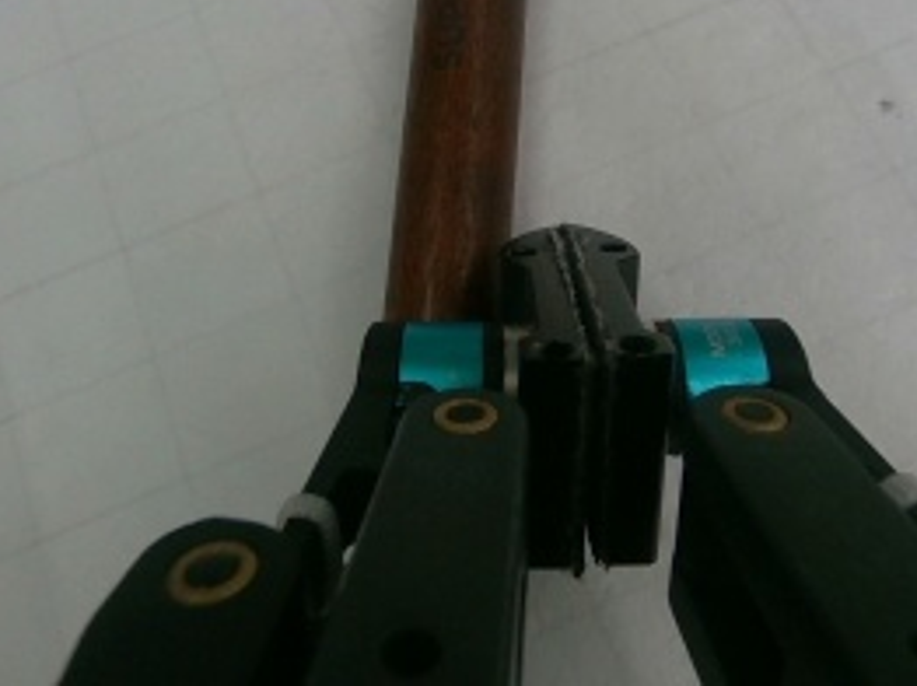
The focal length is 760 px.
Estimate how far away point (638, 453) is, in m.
0.07
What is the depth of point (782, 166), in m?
0.12
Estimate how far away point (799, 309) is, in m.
0.11
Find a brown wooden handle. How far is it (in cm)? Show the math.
Position in the image: (453, 187)
Endpoints: (412, 78), (520, 90)
Span in the image = √((520 - 412)² + (90 - 78)²) = 109 px
Real span ≈ 1.4 cm
Depth = focal length · real span / span in the image = 760 · 1.4 / 109 = 9.8 cm
